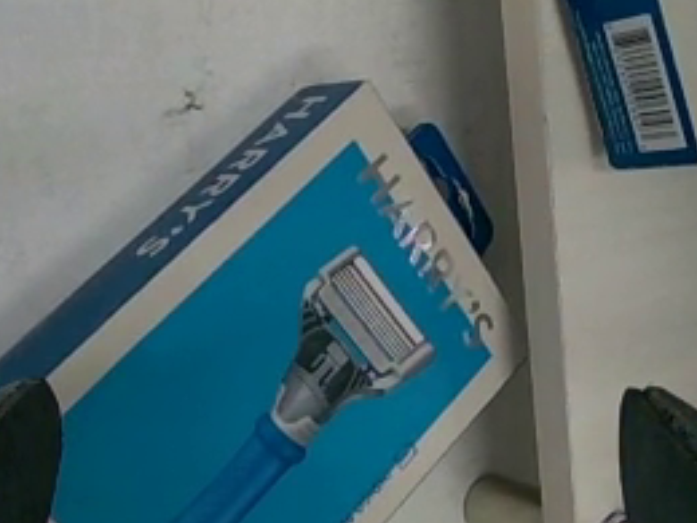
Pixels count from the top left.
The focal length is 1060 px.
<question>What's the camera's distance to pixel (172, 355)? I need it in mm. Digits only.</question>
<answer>281</answer>
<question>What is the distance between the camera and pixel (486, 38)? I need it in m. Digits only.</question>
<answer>0.378</answer>
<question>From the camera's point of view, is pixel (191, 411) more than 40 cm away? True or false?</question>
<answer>False</answer>
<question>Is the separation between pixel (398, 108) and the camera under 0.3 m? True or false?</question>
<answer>False</answer>
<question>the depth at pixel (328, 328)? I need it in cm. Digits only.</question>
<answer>30.8</answer>
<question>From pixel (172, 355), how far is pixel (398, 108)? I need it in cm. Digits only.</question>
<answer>12.6</answer>
